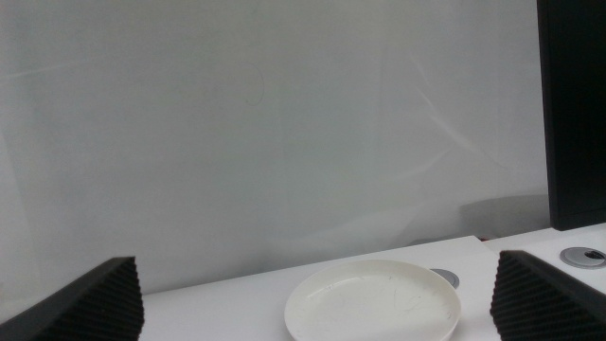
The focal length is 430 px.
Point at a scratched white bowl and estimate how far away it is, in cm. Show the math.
Location: (369, 299)
Opposite edges: (288, 300), (458, 300)
Span in pixels = 458 - 288 = 170 px
True span ≈ 18.8 cm
Depth = focal length · true span / span in pixels = 430 · 18.8 / 170 = 47.6 cm
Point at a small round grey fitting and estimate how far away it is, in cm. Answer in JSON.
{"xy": [581, 257], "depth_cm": 55.2}
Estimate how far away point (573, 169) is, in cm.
42.5
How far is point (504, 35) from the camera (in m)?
0.625
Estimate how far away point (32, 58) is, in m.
0.509
